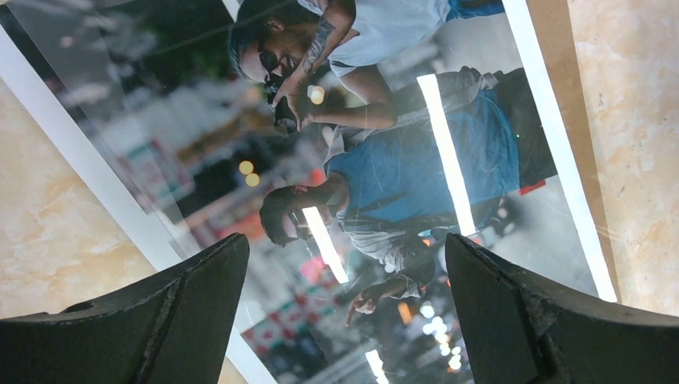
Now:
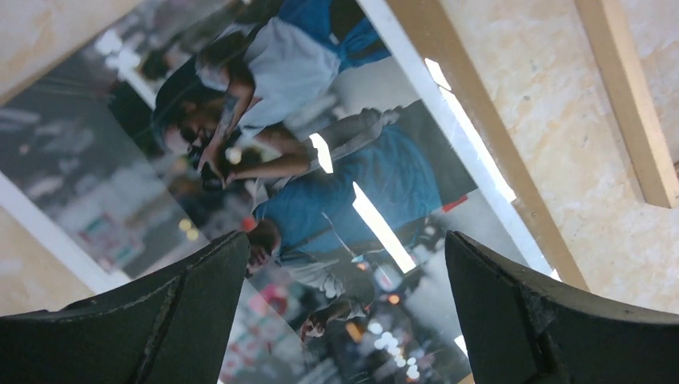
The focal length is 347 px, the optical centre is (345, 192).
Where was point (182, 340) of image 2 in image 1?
on the gripper
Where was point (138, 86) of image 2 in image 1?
out of view
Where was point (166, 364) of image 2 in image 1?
on the gripper
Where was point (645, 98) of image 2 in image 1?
out of view
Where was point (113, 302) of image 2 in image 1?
on the gripper
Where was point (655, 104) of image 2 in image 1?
out of view
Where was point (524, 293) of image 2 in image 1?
on the gripper
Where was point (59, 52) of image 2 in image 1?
out of view
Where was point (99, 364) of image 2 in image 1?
on the gripper
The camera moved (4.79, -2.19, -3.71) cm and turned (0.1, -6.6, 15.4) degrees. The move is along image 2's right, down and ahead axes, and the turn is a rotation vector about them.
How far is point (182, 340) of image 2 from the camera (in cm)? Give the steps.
Match in image 1: it moves with the camera, so can't triangulate
Depth ≈ 9.0 cm
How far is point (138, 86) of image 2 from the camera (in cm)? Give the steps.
Match in image 1: out of view, so can't triangulate
Depth ≈ 23.4 cm
